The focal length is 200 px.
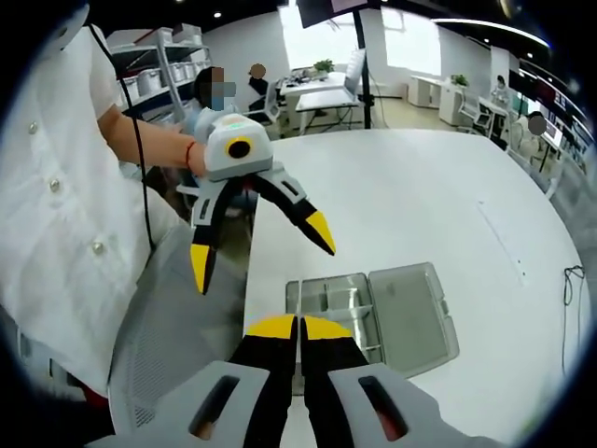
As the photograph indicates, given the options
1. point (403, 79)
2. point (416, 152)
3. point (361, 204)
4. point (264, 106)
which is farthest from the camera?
point (403, 79)

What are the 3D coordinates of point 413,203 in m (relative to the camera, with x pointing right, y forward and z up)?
(0.259, 0.392, 0.056)

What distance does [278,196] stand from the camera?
0.749ft

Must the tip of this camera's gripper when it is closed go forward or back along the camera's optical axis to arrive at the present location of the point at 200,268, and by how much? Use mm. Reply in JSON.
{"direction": "forward", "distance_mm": 40}

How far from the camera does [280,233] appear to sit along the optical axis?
39.6 centimetres

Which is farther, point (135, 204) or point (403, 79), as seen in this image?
point (403, 79)

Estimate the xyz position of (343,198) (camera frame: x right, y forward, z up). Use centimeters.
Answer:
(10.1, 43.6, 6.8)

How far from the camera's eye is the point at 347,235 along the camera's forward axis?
36.6cm

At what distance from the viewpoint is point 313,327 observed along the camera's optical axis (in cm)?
9.3

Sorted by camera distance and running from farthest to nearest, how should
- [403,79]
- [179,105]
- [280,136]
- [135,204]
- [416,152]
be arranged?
[403,79] → [280,136] → [179,105] → [416,152] → [135,204]

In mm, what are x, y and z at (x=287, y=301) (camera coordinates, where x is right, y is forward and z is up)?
(-16, 255, -99)

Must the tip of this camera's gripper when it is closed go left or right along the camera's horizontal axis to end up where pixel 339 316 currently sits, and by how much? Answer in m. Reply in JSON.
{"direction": "right", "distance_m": 0.050}

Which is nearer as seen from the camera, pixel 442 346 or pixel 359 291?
pixel 442 346

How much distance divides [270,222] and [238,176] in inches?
8.30

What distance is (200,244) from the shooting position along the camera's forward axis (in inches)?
6.89

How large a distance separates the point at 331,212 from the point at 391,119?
3.142m

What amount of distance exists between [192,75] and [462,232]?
2853 mm

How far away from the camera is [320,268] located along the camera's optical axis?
0.329m

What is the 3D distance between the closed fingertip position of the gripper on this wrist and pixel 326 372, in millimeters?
70

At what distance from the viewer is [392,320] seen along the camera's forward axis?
0.225 metres

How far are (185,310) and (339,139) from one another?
0.680 meters

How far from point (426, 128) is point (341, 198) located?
3.087 metres

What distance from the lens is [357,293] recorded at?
0.285 meters

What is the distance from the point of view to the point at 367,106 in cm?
77.0

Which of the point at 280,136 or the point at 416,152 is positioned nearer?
the point at 416,152

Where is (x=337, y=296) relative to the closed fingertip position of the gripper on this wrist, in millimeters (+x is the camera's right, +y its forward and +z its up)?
(54, 163, -43)

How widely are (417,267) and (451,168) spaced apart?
1.415 feet
